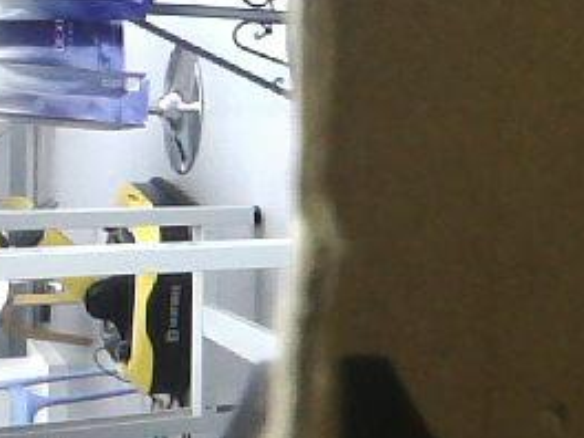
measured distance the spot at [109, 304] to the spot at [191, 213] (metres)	0.5
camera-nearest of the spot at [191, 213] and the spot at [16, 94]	spot at [16, 94]
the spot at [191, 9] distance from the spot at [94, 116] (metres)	0.4
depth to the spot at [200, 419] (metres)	3.5
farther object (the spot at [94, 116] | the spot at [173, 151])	spot at [173, 151]
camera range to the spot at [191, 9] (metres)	2.7
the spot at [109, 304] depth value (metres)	3.7
